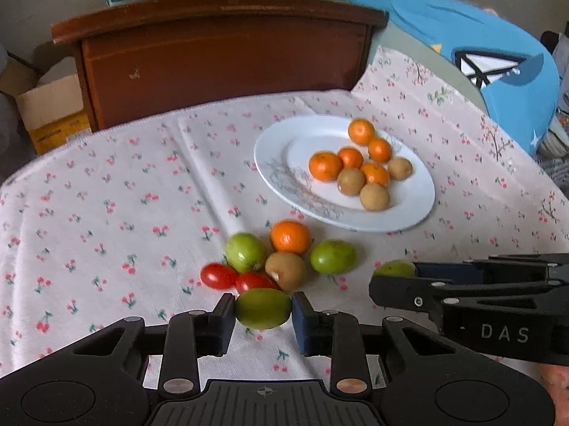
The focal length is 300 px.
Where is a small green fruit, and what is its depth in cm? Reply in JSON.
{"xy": [246, 254], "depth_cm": 20.8}
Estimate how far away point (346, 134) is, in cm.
36.3
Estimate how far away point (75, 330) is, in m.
0.174
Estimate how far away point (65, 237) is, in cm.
22.9
